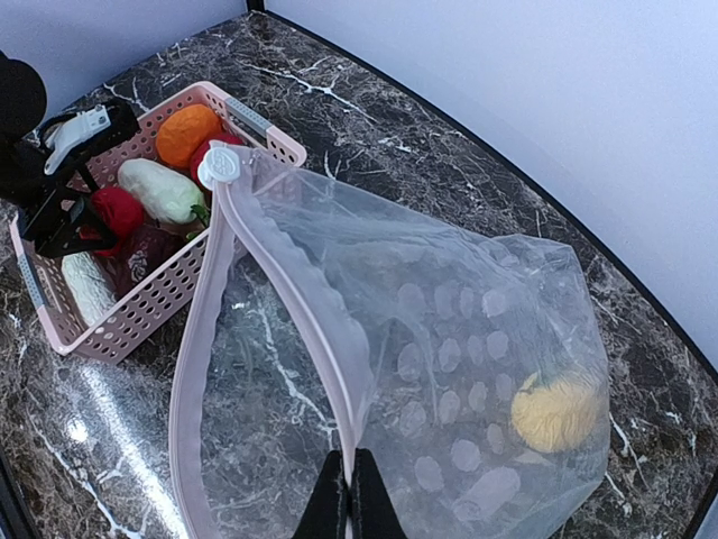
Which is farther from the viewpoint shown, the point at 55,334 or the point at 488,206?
the point at 488,206

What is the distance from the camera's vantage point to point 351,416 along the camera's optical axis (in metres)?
0.092

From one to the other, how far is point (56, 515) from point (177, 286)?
0.921ft

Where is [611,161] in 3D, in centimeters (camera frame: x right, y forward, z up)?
(30.2, 35.8, 12.5)

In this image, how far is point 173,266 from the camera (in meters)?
0.304

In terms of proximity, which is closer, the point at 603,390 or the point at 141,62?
the point at 603,390

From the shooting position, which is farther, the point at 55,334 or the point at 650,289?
the point at 650,289

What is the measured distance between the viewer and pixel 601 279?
389 millimetres

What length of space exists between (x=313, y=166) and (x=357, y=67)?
23.0 centimetres

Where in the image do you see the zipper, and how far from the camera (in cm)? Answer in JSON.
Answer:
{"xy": [303, 292], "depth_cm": 10.3}

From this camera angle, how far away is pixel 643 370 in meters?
0.337

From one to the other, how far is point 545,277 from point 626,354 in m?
0.134

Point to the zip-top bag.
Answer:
[449,303]

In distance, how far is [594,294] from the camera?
37.9 cm

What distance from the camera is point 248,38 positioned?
60.7 centimetres

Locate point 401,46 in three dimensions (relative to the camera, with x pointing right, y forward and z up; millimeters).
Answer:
(79, 509, 336)

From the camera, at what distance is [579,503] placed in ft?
0.907

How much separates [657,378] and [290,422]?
408 mm

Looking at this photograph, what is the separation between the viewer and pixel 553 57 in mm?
344
